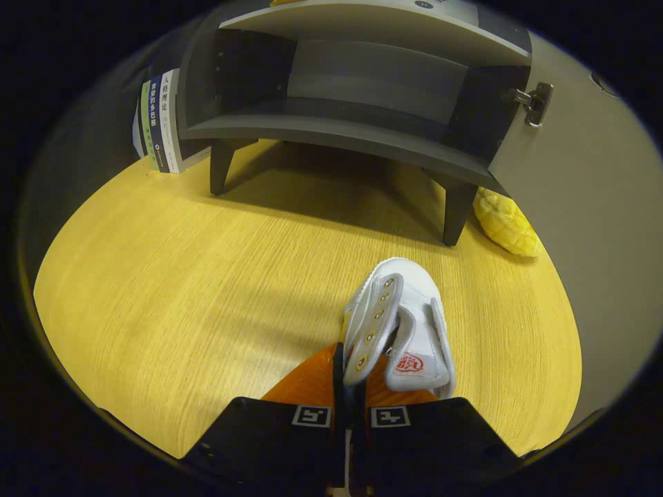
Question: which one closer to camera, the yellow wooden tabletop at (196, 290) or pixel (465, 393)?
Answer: Pixel (465, 393)

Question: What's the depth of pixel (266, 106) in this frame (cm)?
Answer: 24.8 centimetres

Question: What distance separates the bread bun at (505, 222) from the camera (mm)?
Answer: 241 millimetres

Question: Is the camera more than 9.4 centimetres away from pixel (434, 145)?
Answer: Yes

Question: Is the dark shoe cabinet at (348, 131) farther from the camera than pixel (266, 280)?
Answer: No

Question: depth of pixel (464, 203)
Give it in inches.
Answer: 8.4 inches

